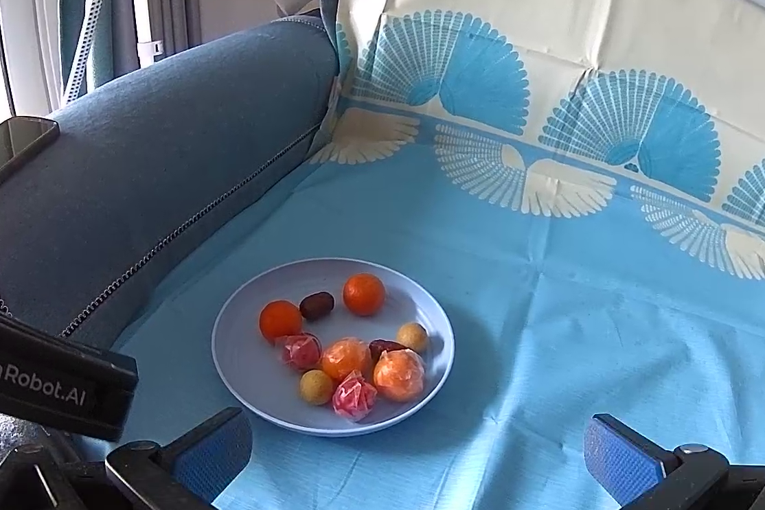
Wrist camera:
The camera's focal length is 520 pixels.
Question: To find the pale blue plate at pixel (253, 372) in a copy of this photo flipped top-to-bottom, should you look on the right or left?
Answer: Left

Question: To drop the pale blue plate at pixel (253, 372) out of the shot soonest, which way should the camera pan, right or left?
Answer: Right

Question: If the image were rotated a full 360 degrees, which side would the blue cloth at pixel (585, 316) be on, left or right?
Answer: Right

